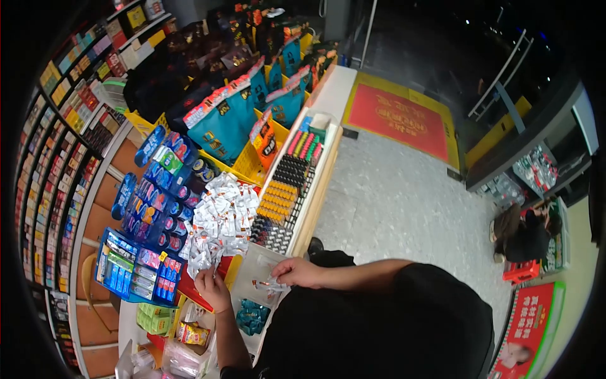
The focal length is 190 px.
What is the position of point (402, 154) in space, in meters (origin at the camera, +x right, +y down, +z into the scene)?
(0.913, -0.433, 1.723)

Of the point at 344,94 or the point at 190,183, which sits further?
the point at 344,94

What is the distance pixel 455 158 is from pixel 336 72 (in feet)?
5.35

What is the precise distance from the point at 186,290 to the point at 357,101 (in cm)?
221.1

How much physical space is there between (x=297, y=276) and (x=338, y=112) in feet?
2.44

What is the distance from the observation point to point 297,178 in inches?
24.10

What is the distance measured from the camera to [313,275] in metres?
0.43

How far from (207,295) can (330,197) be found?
1.27 meters

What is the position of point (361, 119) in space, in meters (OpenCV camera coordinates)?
(0.540, -0.826, 1.879)

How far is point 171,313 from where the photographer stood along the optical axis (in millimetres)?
399

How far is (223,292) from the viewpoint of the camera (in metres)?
0.44

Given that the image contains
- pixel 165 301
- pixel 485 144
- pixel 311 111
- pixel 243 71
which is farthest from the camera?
pixel 485 144

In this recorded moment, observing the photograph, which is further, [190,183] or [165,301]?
[190,183]

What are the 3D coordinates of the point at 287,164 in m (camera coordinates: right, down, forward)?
(-0.074, -0.111, 0.631)

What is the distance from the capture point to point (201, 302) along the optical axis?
1.527 ft

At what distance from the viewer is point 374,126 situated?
184.6cm

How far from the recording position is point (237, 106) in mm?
543

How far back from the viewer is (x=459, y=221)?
57.48 inches

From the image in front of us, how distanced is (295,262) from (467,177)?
2.05 m

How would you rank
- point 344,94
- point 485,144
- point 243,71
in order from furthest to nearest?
point 485,144 > point 344,94 > point 243,71

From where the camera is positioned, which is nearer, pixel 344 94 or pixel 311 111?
pixel 311 111

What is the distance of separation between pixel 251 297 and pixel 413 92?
2728 millimetres

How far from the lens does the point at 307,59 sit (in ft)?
2.38
